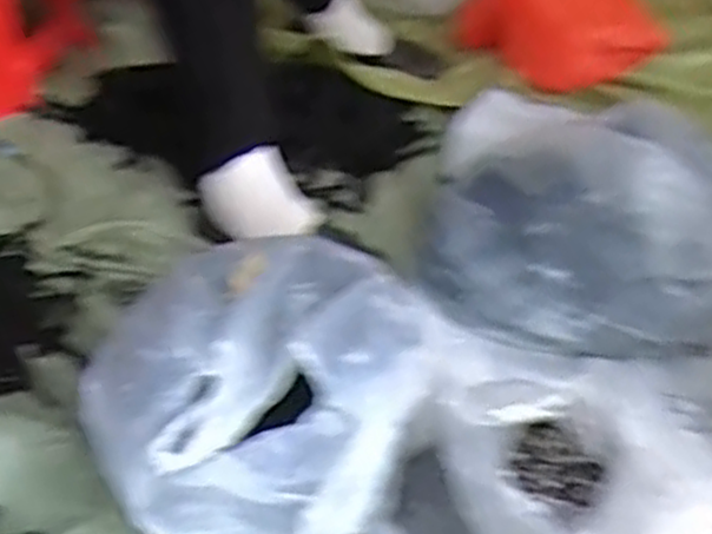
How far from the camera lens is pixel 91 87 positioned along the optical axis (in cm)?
122.4

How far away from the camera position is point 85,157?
118.7cm

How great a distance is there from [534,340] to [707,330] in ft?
0.594

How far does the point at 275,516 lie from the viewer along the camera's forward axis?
0.751 meters

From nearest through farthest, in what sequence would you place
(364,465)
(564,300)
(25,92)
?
(364,465) < (564,300) < (25,92)

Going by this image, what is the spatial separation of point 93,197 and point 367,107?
0.388 metres

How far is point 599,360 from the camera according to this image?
99.8 cm

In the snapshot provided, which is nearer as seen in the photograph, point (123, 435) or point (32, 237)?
point (123, 435)

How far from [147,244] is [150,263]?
0.026 m

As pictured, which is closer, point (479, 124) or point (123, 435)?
point (123, 435)

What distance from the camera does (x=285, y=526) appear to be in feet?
2.469

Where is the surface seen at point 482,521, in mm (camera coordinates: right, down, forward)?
(100, 202, 744)

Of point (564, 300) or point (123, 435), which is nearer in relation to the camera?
point (123, 435)

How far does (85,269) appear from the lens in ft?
3.365

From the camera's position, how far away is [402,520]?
0.835 m

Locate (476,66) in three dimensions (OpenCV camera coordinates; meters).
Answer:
(0.172, -0.286, 1.323)

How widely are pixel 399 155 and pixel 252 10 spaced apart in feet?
0.909

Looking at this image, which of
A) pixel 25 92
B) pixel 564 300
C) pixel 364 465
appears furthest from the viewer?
pixel 25 92

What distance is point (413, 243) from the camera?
105.8cm

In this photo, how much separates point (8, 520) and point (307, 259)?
344mm

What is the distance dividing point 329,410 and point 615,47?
78.3 cm

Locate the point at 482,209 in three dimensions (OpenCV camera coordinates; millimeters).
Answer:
(135, -62, 991)

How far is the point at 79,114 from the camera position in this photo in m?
1.225
